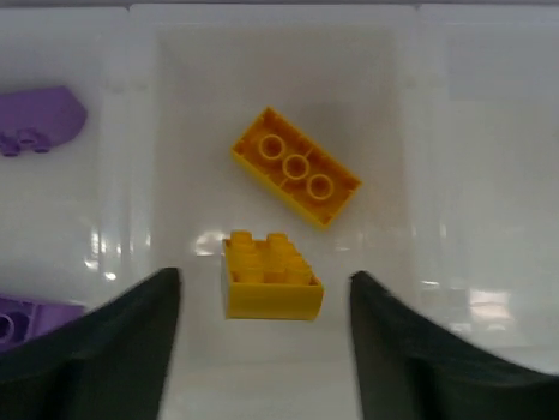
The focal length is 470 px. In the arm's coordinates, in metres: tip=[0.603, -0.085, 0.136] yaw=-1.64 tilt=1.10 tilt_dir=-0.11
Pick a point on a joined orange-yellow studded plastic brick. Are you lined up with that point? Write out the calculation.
Joined orange-yellow studded plastic brick: at (298, 171)
Going straight down, the gripper lands at: (261, 280)
Error right in the image ≈ 0.023 m
Error up in the image ≈ 0.064 m
Image right, in the arm's axes = (cos(yaw), sin(yaw)) = (cos(-1.64), sin(-1.64)) = (-0.069, -0.998)
Image up, in the arm's axes = (-sin(yaw), cos(yaw)) = (0.998, -0.069)
Move = error right × image right + error up × image up = 0.023 × (-0.069, -0.998) + 0.064 × (0.998, -0.069) = (0.062, -0.027) m
New position = tip + move = (0.603, -0.085) + (0.062, -0.027) = (0.665, -0.112) m
Distance to move = √(0.062² + (-0.027)²) = 0.068 m
Lined up (within 0.02 m)? 0.068 ≥ 0.02, so no
